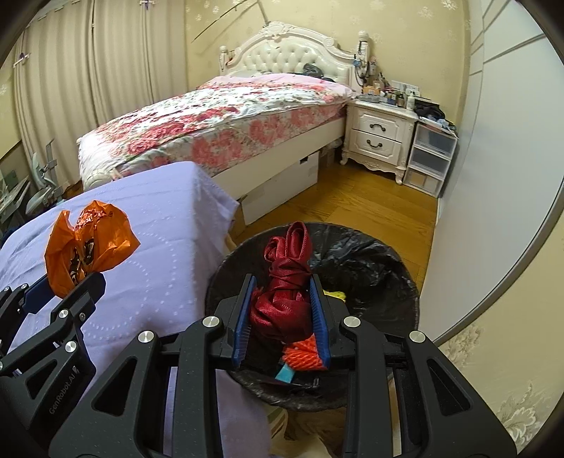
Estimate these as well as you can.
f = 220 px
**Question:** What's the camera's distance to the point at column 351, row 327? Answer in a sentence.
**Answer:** The point at column 351, row 327 lies at roughly 7.3 centimetres from the camera.

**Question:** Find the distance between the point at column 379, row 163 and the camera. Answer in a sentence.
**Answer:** Judging by eye, the point at column 379, row 163 is 152.0 centimetres from the camera.

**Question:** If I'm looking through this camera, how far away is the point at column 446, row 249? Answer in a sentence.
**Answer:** From where the picture was taken, the point at column 446, row 249 is about 69.9 centimetres away.

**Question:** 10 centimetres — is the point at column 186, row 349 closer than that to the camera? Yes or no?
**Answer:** Yes

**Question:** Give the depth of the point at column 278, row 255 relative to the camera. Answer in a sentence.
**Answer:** Seen from the camera, the point at column 278, row 255 lies at a depth of 12.0 centimetres.

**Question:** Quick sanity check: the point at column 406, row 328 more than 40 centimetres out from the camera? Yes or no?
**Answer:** No

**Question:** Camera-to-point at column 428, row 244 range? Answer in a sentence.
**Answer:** The estimated depth of the point at column 428, row 244 from the camera is 103.7 centimetres.

